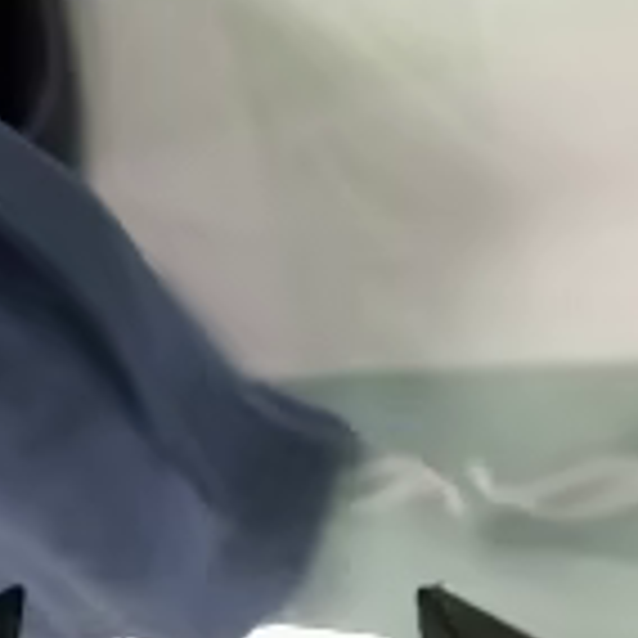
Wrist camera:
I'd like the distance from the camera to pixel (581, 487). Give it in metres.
0.17 metres
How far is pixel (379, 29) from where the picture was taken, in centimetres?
16 centimetres
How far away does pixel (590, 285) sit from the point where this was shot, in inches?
6 inches
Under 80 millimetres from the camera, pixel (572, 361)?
no
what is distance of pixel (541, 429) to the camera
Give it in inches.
7 inches
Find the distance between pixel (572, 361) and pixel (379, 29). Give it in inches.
2 inches
